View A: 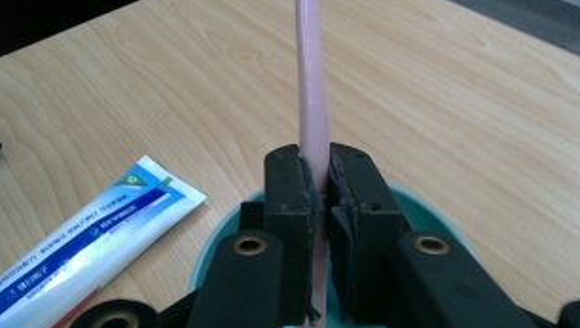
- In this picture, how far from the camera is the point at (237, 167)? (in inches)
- 11.0 inches from the camera.
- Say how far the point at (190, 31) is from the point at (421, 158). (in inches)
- About 9.7 inches apart.
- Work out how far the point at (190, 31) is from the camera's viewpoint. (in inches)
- It's about 15.3 inches away.
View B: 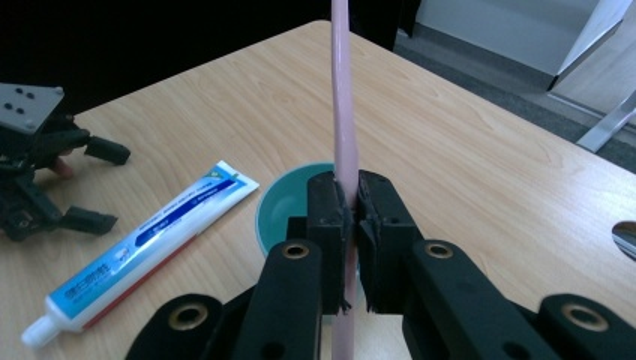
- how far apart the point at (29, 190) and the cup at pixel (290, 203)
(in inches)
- Straight line: 8.9 inches.
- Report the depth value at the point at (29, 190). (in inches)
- The camera is 10.7 inches from the point at (29, 190).
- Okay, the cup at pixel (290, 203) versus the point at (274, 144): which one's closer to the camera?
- The nearer one is the cup at pixel (290, 203).
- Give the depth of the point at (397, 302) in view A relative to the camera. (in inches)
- It's roughly 3.0 inches from the lens.
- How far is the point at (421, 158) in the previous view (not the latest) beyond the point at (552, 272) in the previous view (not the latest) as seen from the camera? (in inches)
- That's about 2.1 inches.
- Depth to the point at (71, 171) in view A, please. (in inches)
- 11.2 inches, roughly.
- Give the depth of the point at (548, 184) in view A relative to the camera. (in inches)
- The camera is 10.3 inches from the point at (548, 184) in view A.
